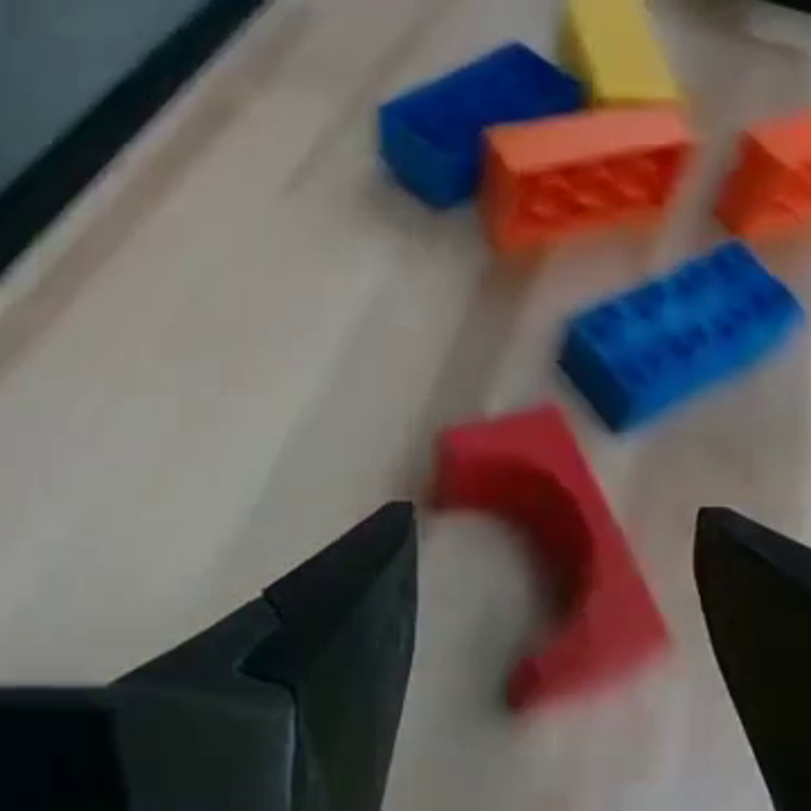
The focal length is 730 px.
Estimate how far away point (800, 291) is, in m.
0.239
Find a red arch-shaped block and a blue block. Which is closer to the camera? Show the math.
Red arch-shaped block: at (512, 471), depth ~ 16.9 cm
Blue block: at (508, 88), depth ~ 24.2 cm
Compare the depths: 16.9 < 24.2
Answer: red arch-shaped block
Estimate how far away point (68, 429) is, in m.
0.186
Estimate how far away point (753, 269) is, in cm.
21.1
